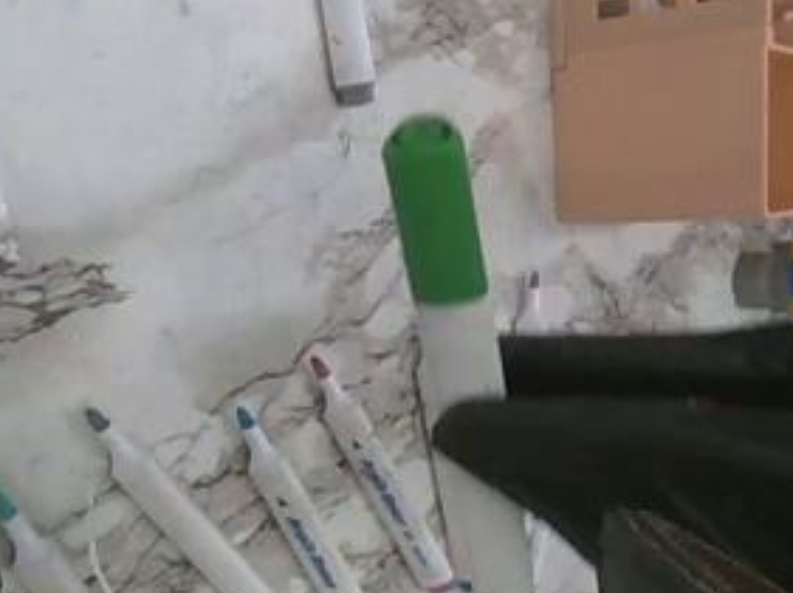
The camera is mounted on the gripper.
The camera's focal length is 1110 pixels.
Width across the green pen cap at pixel [427, 151], please. (Unit: mm) Number only.
12
Which is nearer in depth, the white pen at pixel [289, 504] or the green pen cap at pixel [427, 151]?
green pen cap
Could you tell me how long the green pen cap at pixel [427, 151] is in the real world? (Unit: mm) Number only.
29
